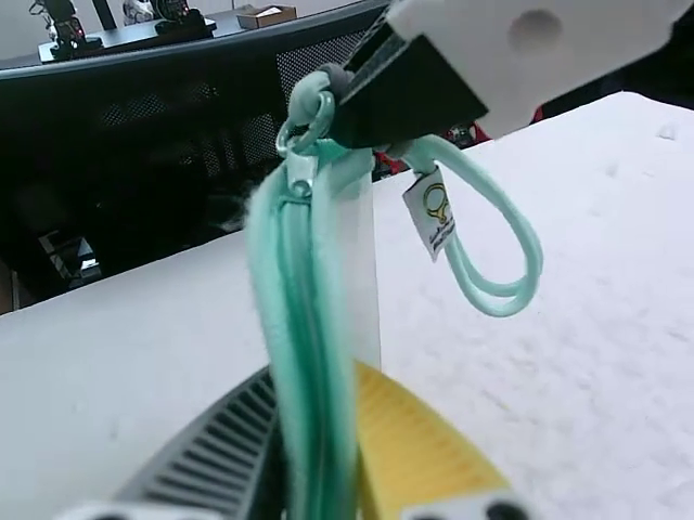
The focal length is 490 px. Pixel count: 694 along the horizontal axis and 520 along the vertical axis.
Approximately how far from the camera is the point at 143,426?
13.44 inches

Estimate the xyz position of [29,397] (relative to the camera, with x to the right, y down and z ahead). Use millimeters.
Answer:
(-245, 105, 377)

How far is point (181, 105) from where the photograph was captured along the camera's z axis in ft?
1.716

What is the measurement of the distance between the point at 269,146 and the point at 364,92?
48.9 centimetres

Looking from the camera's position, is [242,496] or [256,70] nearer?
[242,496]

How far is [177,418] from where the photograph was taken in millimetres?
343

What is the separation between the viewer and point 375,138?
0.514ft

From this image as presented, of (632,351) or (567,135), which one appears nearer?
(632,351)

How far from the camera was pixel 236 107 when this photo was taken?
55.6 centimetres

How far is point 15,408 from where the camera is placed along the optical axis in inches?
14.53

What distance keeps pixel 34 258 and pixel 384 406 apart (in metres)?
1.350

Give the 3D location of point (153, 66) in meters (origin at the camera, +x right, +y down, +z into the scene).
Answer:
(-0.187, -0.187, 0.473)

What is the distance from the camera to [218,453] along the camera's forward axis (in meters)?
0.089

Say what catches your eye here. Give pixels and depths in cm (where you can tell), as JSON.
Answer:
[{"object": "small white tag", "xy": [434, 211], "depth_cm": 21.0}, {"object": "zip slider", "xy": [298, 184]}, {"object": "ring", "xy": [306, 114]}]

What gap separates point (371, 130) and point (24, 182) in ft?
1.786

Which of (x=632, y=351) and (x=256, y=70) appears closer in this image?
(x=632, y=351)

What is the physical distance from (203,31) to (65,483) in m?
1.000

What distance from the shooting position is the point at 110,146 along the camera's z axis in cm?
53.7
